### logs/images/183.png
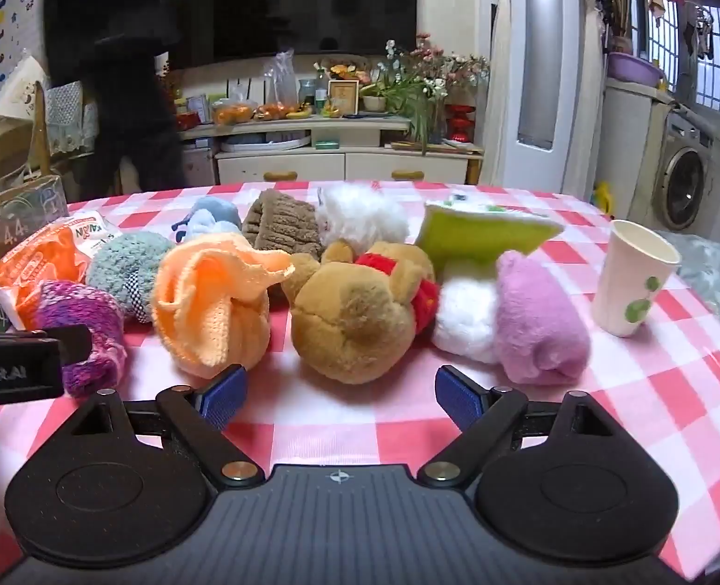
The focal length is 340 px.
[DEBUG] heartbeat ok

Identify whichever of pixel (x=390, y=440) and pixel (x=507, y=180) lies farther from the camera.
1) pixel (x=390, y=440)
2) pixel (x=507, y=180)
2) pixel (x=507, y=180)
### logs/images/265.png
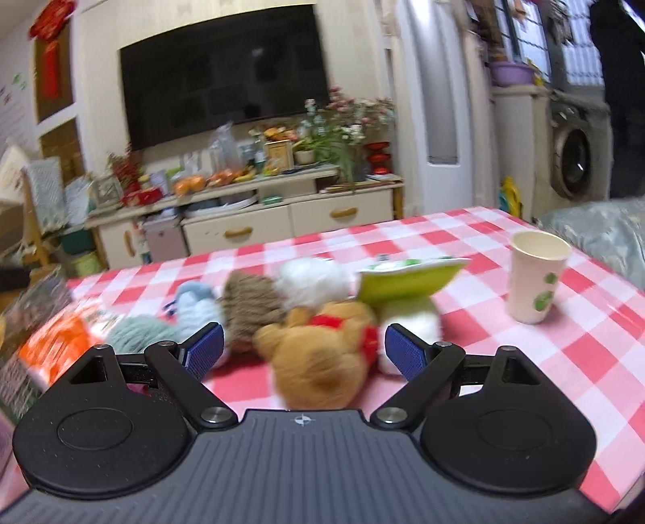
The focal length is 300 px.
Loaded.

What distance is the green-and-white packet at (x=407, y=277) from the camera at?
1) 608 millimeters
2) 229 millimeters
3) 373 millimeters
2) 229 millimeters
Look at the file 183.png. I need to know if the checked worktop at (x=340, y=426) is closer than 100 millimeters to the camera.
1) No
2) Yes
1) No
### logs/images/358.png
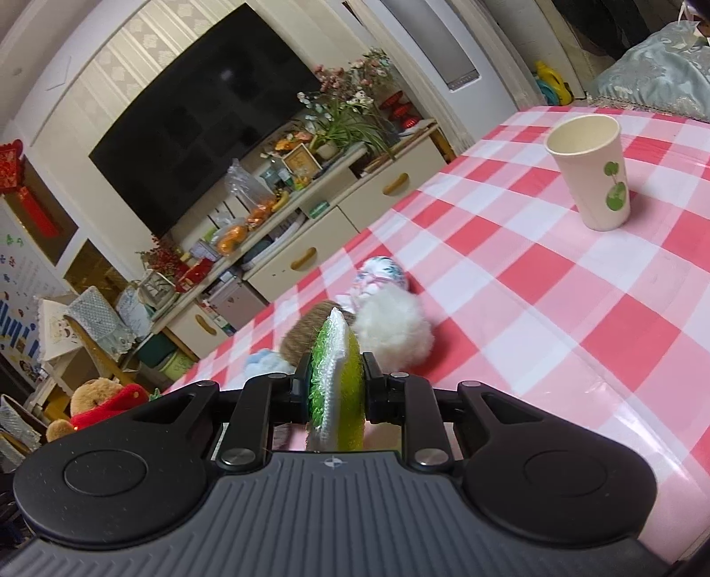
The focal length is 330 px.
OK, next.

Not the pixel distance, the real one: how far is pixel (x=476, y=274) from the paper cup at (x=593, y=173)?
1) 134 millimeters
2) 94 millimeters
1) 134 millimeters
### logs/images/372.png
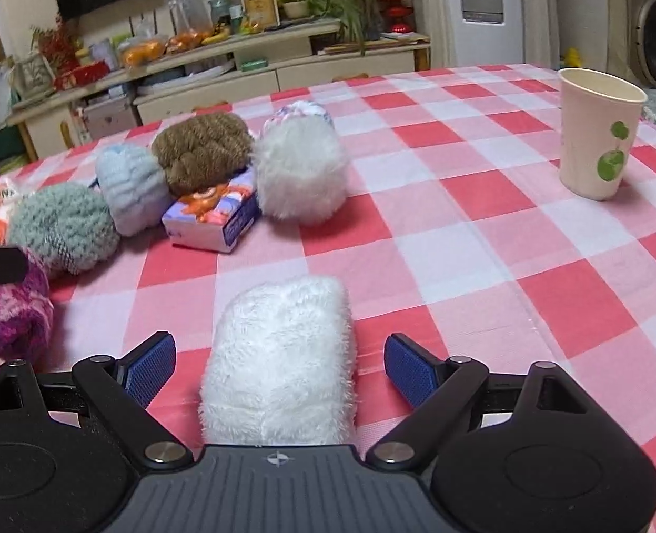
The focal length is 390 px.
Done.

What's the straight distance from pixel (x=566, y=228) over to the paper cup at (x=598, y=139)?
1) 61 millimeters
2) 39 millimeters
1) 61 millimeters
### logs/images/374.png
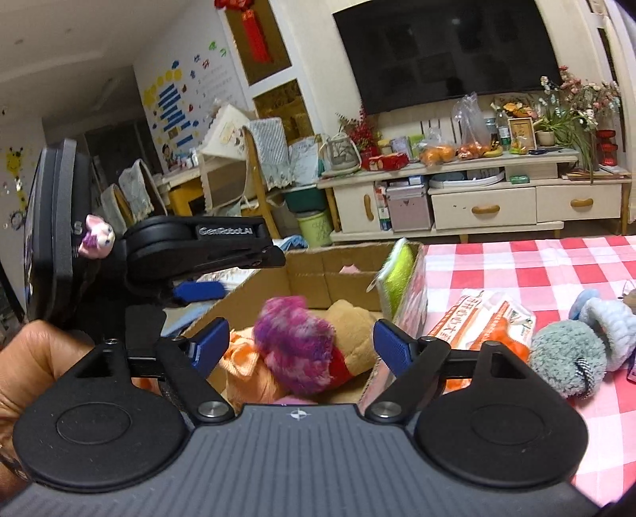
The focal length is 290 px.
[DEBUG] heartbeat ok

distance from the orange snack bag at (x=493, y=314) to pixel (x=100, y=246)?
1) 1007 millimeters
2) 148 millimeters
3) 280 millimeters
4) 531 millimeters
3) 280 millimeters
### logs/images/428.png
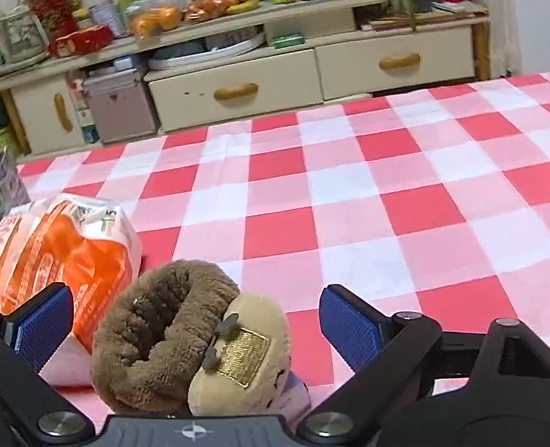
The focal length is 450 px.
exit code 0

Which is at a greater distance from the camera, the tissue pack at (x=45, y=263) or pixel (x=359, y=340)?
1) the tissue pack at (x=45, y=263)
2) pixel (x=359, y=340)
1) the tissue pack at (x=45, y=263)
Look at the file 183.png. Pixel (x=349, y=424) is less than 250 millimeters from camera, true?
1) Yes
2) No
1) Yes
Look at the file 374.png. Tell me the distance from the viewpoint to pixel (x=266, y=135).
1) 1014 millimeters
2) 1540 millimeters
2) 1540 millimeters
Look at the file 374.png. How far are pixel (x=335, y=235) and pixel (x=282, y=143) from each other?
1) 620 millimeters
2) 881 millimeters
1) 620 millimeters
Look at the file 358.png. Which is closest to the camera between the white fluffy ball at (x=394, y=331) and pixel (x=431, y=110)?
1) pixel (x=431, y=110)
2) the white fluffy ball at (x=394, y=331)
2) the white fluffy ball at (x=394, y=331)
